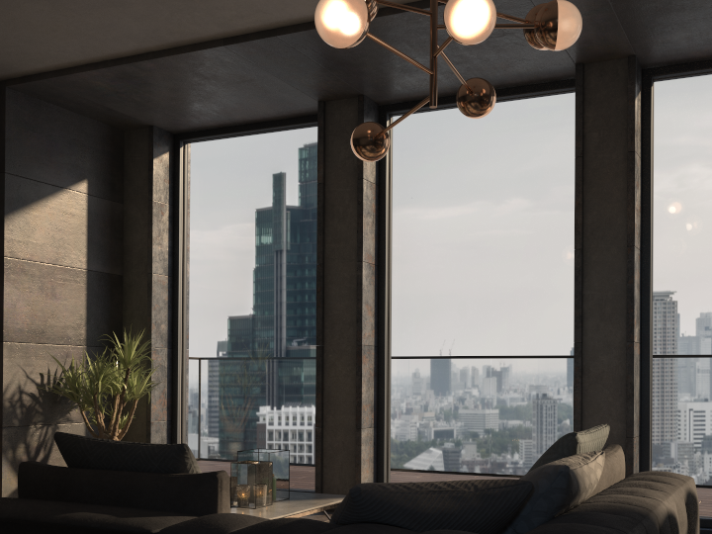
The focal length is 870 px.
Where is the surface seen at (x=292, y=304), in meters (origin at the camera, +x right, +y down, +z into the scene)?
(-0.50, 0.29, 6.91)

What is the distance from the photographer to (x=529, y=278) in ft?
19.9

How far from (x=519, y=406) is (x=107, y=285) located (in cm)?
348

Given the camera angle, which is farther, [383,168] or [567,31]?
[383,168]

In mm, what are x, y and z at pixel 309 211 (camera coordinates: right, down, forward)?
(-363, -427, 6938)

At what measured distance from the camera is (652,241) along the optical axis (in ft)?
18.7

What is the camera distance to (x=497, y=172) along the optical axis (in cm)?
626

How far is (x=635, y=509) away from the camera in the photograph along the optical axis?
94.6 inches

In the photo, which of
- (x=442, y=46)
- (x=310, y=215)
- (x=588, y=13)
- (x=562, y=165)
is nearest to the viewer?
(x=442, y=46)

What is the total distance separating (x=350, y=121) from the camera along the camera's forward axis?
21.5 feet

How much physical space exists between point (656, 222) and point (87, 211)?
4302mm

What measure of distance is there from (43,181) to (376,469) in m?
3.26

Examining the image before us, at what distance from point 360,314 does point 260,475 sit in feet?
7.30

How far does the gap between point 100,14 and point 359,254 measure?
226cm

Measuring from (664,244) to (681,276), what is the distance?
0.24 m

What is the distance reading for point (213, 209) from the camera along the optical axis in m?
7.37

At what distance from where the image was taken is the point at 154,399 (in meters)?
7.11

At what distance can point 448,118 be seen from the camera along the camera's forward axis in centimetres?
648

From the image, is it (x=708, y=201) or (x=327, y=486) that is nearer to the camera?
(x=708, y=201)

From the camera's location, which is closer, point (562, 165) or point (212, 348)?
point (562, 165)

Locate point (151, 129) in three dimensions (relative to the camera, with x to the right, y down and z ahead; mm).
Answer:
(-1651, -1103, 7362)

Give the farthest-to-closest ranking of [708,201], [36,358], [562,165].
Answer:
[36,358], [562,165], [708,201]

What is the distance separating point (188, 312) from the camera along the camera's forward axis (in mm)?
7371
